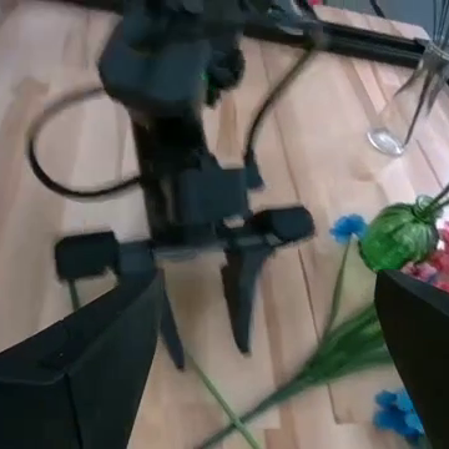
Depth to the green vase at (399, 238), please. 37.7 centimetres
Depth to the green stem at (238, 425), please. 28.8 centimetres
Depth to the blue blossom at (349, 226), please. 39.9 centimetres
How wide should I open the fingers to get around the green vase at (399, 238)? 7.4 centimetres
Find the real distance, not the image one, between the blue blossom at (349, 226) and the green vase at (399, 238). 4.8 centimetres
